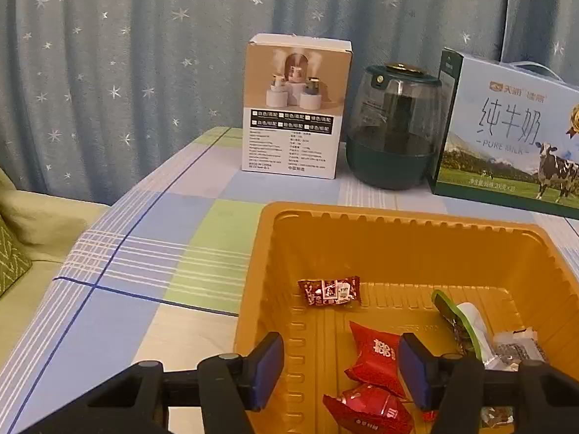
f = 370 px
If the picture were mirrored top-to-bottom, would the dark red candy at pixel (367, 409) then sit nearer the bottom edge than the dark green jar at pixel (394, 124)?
no

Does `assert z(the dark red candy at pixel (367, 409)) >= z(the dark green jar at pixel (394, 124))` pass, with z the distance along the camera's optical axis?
no

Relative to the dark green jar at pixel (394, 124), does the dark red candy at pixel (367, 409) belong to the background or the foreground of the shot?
the foreground

